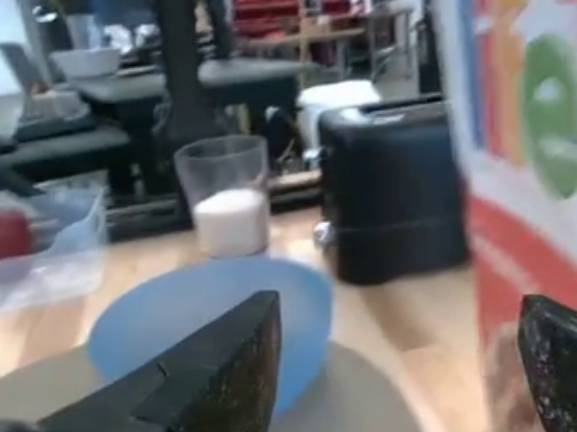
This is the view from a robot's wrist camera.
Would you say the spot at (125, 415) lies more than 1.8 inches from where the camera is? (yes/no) yes
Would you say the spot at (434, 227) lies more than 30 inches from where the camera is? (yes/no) no
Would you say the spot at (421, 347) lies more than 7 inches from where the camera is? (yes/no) yes
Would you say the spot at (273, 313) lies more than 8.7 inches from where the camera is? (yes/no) no
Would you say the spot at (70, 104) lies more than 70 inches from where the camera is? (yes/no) no
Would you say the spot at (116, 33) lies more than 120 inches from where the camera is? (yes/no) no
